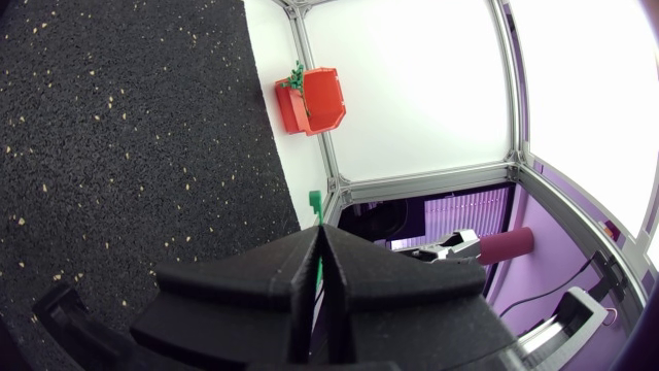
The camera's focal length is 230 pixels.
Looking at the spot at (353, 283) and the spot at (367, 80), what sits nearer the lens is the spot at (353, 283).
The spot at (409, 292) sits 3.7 cm from the camera.
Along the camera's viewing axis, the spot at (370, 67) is 73.1 cm out.
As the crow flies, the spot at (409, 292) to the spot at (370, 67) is 79.9 cm.
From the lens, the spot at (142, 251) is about 16.3 cm away.
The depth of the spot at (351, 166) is 87.6 cm.
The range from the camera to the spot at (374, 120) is 79.5 cm.
